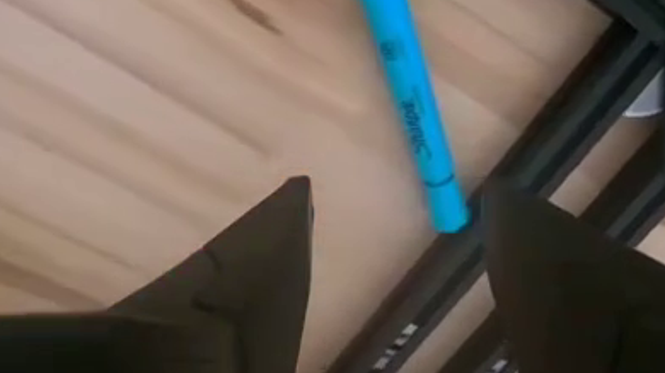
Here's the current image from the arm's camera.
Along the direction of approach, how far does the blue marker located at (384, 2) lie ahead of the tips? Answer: 11.8 centimetres ahead.
